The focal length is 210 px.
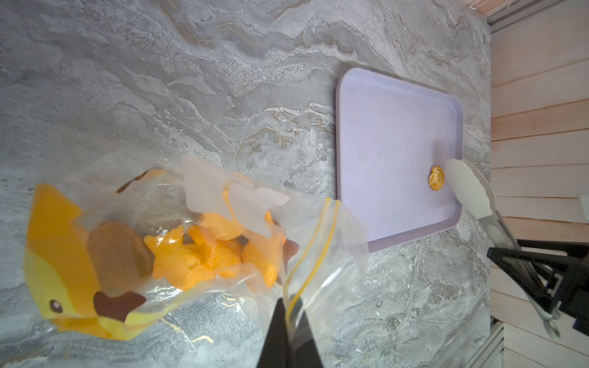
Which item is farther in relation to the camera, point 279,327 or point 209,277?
point 209,277

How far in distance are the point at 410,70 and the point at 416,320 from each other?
38.8 cm

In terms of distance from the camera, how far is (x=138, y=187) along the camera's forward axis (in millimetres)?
155

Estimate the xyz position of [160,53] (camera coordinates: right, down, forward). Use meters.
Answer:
(-0.101, -0.100, 0.162)

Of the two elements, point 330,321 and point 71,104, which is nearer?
point 71,104

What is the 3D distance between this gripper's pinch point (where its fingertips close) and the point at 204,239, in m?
0.092

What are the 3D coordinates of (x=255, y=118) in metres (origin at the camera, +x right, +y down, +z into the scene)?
(-0.033, -0.064, 0.202)

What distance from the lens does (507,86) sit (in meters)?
0.493

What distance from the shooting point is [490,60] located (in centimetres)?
50.8

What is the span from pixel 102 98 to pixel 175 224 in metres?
0.098

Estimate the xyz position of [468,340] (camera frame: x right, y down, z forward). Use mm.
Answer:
(404, 320, 462)

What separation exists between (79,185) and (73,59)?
0.080 meters

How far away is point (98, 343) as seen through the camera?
0.151 m

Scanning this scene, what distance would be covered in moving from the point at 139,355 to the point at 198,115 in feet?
0.617

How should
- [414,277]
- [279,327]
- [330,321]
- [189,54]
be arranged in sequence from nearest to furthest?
[279,327]
[189,54]
[330,321]
[414,277]

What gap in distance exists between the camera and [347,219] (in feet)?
0.863

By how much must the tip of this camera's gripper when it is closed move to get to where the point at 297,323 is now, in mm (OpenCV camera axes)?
(3, -4, -19)

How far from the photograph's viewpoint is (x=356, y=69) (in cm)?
25.2

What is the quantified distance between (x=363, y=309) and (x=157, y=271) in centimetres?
26.5

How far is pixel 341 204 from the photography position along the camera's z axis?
256mm

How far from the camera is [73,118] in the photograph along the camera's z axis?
0.460 ft

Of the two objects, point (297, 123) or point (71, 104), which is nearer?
point (71, 104)

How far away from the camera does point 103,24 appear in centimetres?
14.6

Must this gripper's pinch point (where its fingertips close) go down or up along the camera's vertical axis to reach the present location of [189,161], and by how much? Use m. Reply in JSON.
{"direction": "up", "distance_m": 0.071}

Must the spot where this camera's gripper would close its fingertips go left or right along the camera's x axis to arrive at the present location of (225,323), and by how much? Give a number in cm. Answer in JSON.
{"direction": "left", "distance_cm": 6.0}

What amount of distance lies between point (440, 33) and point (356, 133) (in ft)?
0.893

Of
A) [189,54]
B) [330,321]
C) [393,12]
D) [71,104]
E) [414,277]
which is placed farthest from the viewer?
[414,277]
